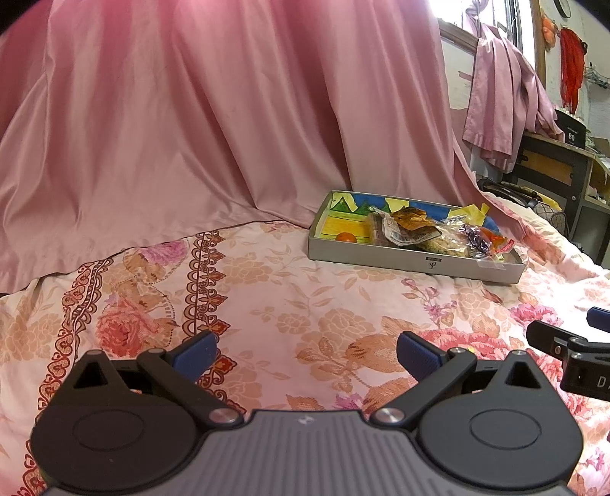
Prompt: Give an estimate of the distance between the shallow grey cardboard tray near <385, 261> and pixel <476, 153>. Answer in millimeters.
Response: The shallow grey cardboard tray near <385, 261> and pixel <476, 153> sit about 731 mm from each other.

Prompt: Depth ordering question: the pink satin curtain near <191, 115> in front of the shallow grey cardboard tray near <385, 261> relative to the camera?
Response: no

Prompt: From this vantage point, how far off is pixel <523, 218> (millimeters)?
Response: The camera sees pixel <523, 218> at a depth of 484 mm.

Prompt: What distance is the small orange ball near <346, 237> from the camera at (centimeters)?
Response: The small orange ball near <346, 237> is at a depth of 43.2 cm.

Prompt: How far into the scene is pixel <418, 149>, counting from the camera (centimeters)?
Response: Pixel <418, 149> sits 56.4 cm from the camera.

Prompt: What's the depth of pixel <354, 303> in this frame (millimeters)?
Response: From where the picture was taken, pixel <354, 303> is about 336 mm away.

